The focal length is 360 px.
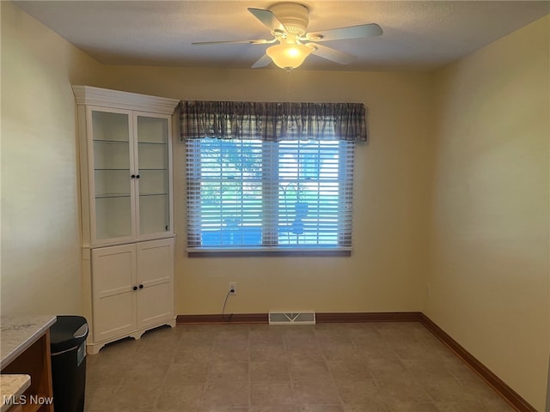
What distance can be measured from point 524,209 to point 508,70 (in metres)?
0.96

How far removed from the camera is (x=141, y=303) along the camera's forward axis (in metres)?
3.28

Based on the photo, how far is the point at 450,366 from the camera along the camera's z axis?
113 inches

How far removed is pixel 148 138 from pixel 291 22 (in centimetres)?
186

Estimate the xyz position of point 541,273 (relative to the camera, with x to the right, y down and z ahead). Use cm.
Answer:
(163, 41, 220)

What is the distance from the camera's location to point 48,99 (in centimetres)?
243

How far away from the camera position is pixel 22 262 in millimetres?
2148

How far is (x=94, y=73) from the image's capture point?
10.4 feet

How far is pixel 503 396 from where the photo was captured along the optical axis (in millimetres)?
2482

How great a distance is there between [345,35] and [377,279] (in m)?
2.54

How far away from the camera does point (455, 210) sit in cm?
310

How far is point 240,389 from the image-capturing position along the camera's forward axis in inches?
100

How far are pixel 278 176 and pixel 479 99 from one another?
1.80 m

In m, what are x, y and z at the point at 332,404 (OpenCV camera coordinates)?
(0.38, 1.31, 2.39)

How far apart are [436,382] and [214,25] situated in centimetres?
294

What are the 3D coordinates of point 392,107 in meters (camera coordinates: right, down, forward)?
(1.15, -0.97, 3.55)

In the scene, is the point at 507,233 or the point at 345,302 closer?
the point at 507,233

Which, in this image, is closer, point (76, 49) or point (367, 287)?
point (76, 49)

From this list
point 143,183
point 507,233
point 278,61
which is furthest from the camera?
point 143,183

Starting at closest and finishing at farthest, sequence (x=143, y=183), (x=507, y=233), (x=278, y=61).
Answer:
(x=278, y=61) → (x=507, y=233) → (x=143, y=183)

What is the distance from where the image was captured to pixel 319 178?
3543 mm

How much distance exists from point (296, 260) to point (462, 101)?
2057 millimetres

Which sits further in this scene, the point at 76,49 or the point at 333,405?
the point at 76,49
